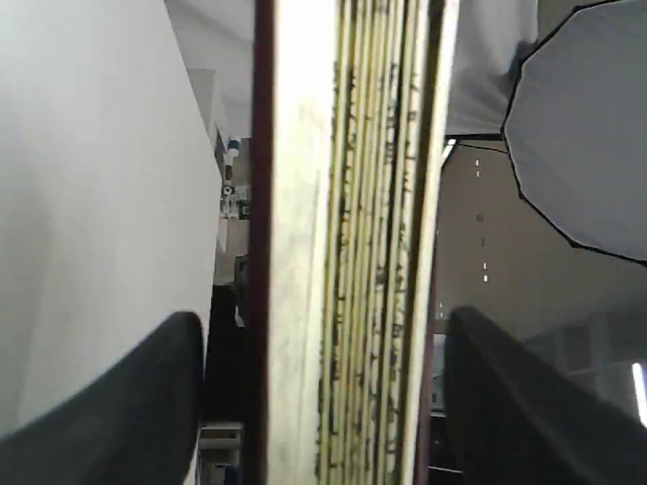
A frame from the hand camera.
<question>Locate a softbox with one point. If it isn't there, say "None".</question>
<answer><635, 128></answer>
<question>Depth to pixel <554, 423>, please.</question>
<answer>77 millimeters</answer>
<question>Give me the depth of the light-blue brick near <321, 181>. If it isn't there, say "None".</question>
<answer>None</answer>
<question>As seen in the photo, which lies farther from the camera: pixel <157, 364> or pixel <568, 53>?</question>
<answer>pixel <568, 53></answer>
